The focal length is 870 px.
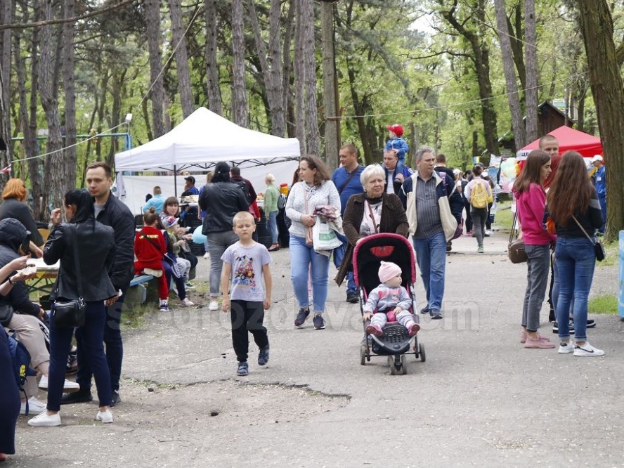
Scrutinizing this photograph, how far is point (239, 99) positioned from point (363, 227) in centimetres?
1950

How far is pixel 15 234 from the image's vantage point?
7.60 m

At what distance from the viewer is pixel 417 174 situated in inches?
422

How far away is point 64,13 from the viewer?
84.3 feet

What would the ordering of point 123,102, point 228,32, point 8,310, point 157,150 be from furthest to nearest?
1. point 123,102
2. point 228,32
3. point 157,150
4. point 8,310

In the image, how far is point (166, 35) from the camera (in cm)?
4374

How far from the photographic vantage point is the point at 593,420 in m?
6.04

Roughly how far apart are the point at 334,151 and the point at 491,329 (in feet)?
53.7

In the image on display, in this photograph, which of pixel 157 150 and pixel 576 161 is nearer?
pixel 576 161

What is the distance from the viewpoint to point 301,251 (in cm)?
1054

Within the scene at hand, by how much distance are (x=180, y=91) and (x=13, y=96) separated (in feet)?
65.0

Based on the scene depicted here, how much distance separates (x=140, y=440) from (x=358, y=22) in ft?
130

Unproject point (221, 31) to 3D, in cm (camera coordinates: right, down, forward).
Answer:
(-376, -841, 3642)

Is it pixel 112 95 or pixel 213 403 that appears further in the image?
pixel 112 95

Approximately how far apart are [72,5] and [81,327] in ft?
66.7

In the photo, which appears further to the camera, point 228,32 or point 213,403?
point 228,32

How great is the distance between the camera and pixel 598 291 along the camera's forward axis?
12.0 m

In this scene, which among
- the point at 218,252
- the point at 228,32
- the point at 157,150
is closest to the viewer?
the point at 218,252

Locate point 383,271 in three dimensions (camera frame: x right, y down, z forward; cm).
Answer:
(66, 35, 811)

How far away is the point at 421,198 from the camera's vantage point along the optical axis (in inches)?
416

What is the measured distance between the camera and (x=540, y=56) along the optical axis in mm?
47023

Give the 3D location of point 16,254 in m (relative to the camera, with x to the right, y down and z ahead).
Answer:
(-2.55, 0.17, 7.54)

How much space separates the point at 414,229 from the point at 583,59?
1199 inches
